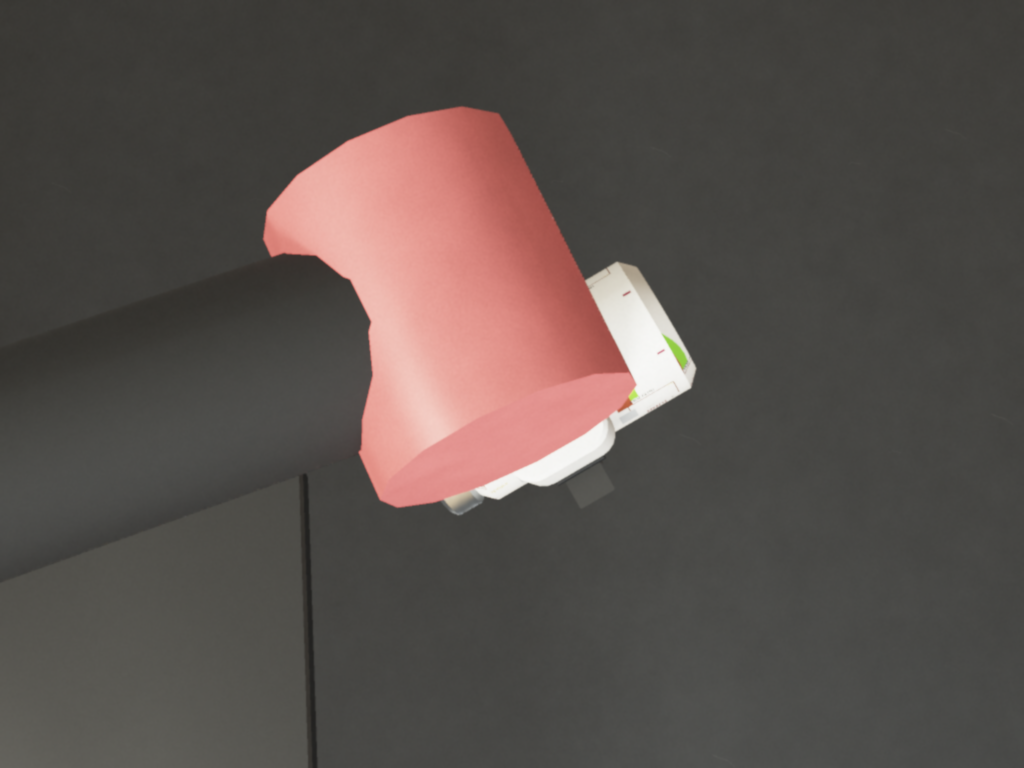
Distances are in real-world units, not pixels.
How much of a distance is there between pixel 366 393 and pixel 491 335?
1.60 inches

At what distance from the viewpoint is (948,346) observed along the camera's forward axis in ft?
5.66

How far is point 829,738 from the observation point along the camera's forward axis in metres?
1.61

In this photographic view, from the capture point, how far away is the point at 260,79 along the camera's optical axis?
1.81 metres

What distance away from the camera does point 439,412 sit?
44.5cm

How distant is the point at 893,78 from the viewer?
181.5 cm

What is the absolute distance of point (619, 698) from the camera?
5.302 ft

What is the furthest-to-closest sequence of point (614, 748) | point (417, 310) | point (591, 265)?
point (591, 265) → point (614, 748) → point (417, 310)

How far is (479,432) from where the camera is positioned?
455 mm

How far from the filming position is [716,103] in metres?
1.80

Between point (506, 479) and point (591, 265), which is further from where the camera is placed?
point (591, 265)

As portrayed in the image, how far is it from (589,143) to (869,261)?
12.95 inches

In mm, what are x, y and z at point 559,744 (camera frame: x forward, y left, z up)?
(1603, -47, -354)

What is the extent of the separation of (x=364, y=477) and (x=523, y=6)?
0.57 metres

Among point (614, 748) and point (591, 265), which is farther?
point (591, 265)

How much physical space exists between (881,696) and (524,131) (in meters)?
0.71

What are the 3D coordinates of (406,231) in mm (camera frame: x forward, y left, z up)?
(456, 29, 43)

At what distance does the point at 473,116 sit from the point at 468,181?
0.03 metres

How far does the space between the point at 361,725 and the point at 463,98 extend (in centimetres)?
68.8

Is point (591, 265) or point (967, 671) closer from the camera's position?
point (967, 671)

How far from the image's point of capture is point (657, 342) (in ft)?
2.23

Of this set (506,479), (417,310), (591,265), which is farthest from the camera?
(591,265)

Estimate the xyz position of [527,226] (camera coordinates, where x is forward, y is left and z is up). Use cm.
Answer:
(46.8, -0.4, 4.5)
